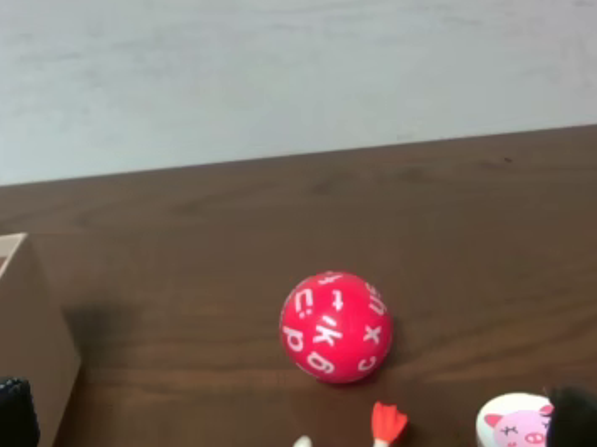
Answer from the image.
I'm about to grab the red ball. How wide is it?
59 mm
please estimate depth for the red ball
284 mm
